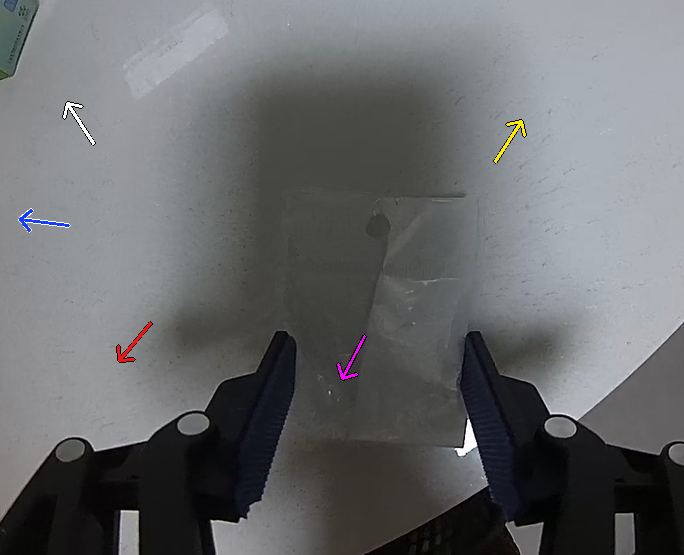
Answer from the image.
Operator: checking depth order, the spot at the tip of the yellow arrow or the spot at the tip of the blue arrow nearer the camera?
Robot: The spot at the tip of the yellow arrow is the nearer one.
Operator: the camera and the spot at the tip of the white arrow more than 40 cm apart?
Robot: No.
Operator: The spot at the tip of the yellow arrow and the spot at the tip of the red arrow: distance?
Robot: Best guess: 16.8 cm.
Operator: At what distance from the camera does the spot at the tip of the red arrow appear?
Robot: It's 14.4 cm away.
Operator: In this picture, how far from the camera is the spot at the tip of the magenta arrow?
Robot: I'd estimate 13.4 cm.
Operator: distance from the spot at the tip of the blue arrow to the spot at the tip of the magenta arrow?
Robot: Best guess: 15.7 cm.
